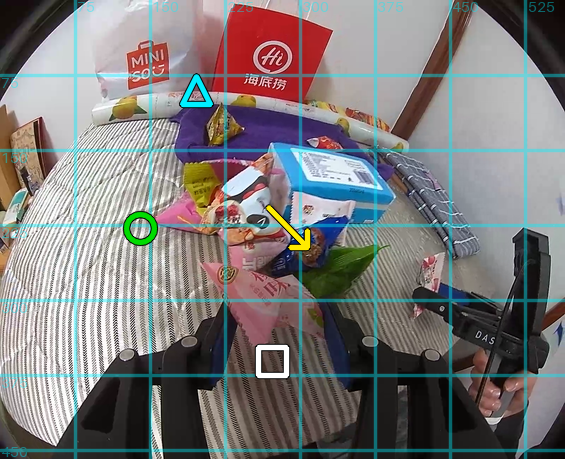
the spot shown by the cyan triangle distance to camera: 363 mm
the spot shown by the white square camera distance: 149 mm
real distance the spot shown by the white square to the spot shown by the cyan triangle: 510 mm
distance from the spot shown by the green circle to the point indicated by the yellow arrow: 164 mm
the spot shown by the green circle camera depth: 187 mm
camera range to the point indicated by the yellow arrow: 167 mm
